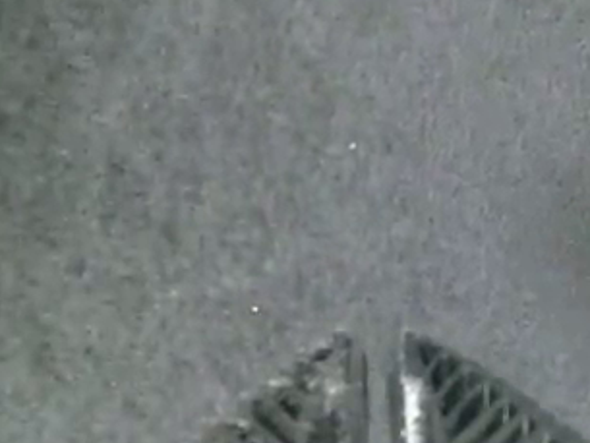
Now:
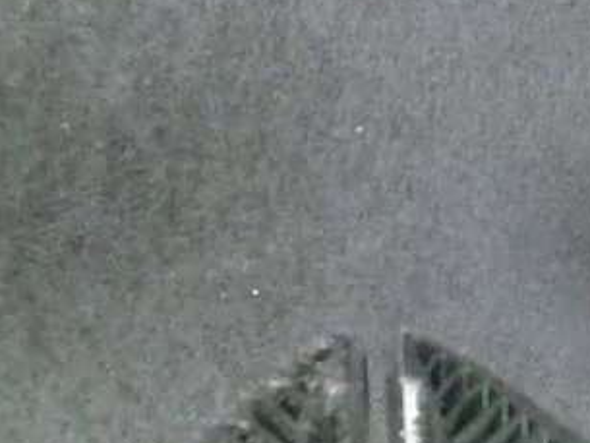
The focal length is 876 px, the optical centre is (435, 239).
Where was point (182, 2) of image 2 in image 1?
[177, 28]
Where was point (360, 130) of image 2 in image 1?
[353, 147]
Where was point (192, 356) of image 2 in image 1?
[195, 373]
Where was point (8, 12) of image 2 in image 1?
[7, 42]
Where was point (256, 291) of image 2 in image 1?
[256, 307]
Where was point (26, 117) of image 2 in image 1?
[26, 144]
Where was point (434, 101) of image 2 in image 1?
[425, 116]
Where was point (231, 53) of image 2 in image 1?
[225, 75]
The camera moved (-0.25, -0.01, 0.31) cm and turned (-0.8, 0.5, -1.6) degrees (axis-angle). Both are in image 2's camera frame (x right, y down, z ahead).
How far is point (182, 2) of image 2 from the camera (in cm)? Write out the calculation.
In image 1: (177, 28)
Lens distortion: small
Corrected for the turn = (177, 28) rotated by (0.8, -0.5, 1.6) degrees = (174, 7)
Disparity in x = 174 - 182 = -8 px, too small to triangulate
Depth ≈ 16.1 cm
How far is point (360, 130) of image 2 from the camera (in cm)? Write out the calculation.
In image 1: (353, 147)
Lens distortion: small
Corrected for the turn = (353, 147) rotated by (0.8, -0.5, 1.6) degrees = (348, 132)
Disparity in x = 348 - 360 = -12 px
Pixels from centre = 348 - 435 = -87 px
Depth = (focal length × move right - pixels from centre × move ahead) / disparity = (876 × (-0.25) - (-87) × 0.31) / (-12) = (-219 - (-26.97)) / (-12) = -192.03 / (-12) = 16.0 cm
